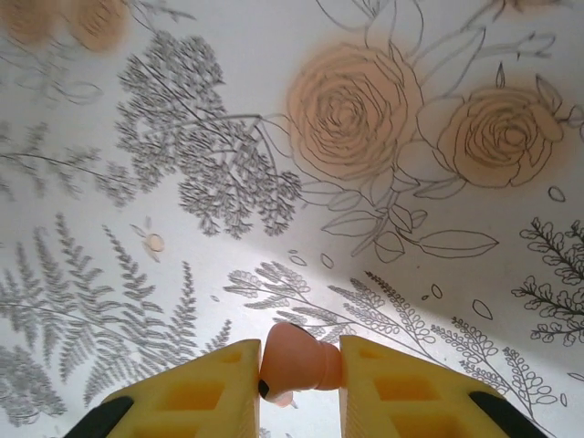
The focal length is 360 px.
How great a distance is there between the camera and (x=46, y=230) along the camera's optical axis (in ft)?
0.552

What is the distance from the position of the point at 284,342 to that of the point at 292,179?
0.053m

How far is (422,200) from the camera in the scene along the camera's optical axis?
0.103m

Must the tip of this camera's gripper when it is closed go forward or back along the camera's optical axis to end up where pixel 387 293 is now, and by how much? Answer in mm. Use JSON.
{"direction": "forward", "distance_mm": 19}

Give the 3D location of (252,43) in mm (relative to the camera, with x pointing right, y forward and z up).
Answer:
(-14, 113, 56)

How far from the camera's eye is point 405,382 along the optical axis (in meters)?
0.071

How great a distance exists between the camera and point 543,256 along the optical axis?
0.309 feet

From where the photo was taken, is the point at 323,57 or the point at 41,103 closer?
the point at 323,57

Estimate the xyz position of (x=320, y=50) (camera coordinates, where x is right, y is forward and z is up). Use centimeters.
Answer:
(0.8, 10.6, 5.0)

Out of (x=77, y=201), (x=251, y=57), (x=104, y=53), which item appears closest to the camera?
(x=251, y=57)

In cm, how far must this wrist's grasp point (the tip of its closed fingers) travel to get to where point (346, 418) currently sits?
1.9

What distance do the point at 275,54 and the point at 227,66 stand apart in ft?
0.058

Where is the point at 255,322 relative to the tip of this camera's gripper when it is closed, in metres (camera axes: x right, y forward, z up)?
(-0.016, 0.040, -0.003)

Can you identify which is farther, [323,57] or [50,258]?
[50,258]

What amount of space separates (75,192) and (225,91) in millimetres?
88

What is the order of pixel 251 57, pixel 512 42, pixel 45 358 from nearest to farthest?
pixel 512 42 → pixel 251 57 → pixel 45 358

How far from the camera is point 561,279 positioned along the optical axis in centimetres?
9.4

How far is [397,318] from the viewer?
0.112 meters

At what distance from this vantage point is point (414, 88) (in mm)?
98

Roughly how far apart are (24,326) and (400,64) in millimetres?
222

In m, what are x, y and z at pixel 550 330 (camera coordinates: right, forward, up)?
(0.070, 0.097, -0.031)

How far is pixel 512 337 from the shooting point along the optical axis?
10.1cm

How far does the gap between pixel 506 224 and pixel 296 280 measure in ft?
0.218

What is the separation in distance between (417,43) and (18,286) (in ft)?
0.710

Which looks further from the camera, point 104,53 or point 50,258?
point 50,258

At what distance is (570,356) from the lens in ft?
0.315

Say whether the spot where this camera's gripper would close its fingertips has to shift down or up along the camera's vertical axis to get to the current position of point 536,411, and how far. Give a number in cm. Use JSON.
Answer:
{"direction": "down", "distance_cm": 2.0}
